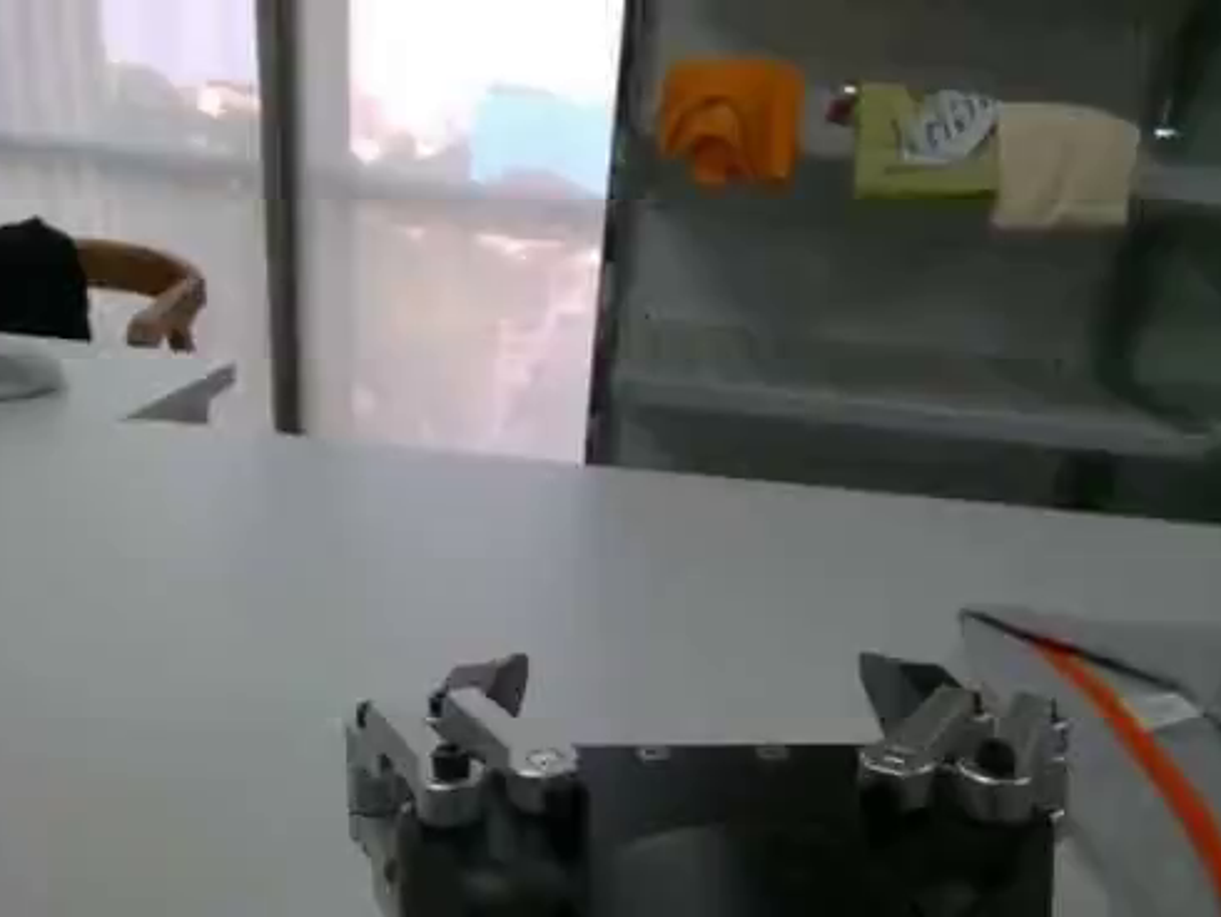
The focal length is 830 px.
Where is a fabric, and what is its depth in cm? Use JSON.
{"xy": [731, 100], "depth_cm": 105.8}
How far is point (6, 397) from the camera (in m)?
0.65
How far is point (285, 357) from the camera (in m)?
1.80
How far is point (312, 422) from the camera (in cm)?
185.9
